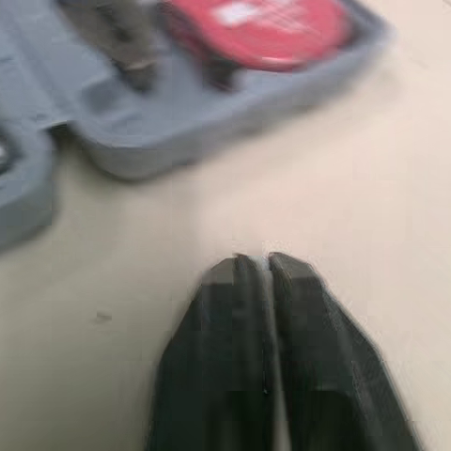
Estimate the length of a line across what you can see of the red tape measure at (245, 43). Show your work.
Real span ~ 6.0 cm
Opposite edges: (181, 43), (343, 43)
Span in pixels = 343 - 181 = 162 px
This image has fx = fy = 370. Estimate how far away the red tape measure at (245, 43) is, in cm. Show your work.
Depth = focal length * real span / span in pixels = 370 * 6.0 / 162 = 13.7 cm
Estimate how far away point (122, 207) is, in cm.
11.3
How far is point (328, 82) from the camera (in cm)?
13.3
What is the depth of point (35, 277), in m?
0.100
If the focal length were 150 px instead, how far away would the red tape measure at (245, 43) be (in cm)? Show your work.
Depth = focal length * real span / span in pixels = 150 * 6.0 / 162 = 5.6 cm
